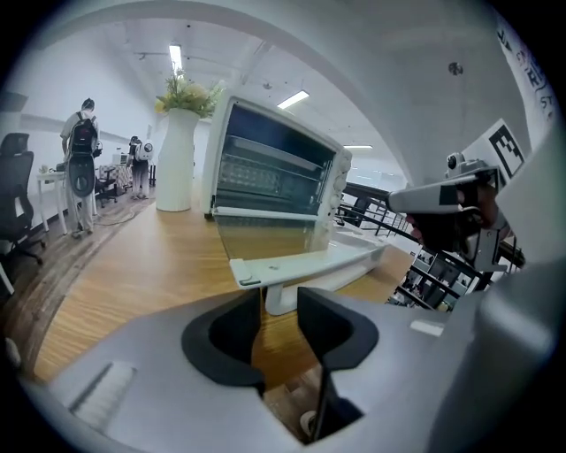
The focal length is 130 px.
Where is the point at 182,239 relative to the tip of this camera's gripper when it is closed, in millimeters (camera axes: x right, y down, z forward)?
(-162, -29, 72)

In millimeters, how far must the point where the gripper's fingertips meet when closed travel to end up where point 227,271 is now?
82

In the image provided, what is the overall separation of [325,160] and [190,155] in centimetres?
37.2

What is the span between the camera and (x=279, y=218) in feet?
1.14

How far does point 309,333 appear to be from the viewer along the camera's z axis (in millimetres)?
80

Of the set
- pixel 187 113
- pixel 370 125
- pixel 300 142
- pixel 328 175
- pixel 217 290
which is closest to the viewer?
pixel 217 290

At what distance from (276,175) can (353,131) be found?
520.2cm

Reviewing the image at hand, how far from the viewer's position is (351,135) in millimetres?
3981

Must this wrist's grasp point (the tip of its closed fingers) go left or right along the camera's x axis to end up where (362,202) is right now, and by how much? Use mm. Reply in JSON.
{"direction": "right", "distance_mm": 1621}

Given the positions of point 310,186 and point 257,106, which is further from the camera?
point 310,186

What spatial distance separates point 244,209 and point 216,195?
7.0 cm

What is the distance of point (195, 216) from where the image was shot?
27.6 centimetres

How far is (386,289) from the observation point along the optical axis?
0.566ft

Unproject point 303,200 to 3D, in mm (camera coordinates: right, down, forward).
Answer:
(73, -74, 407)

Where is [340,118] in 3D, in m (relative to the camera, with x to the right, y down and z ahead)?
(1.848, -3.296, 3.287)

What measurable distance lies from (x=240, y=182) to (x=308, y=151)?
206 mm

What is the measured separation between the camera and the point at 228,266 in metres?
0.16

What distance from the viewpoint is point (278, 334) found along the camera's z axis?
0.09 m

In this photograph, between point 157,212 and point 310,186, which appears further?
point 310,186

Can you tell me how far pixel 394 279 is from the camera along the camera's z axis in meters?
0.21

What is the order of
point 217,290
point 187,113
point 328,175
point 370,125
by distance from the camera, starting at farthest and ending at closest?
point 370,125 → point 328,175 → point 187,113 → point 217,290

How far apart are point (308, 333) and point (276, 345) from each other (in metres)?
0.03

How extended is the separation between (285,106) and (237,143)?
3.76m

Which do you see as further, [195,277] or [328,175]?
[328,175]

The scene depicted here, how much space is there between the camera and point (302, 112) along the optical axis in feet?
11.66

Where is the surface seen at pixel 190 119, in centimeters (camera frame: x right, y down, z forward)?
(-20.0, -23.3, 21.7)
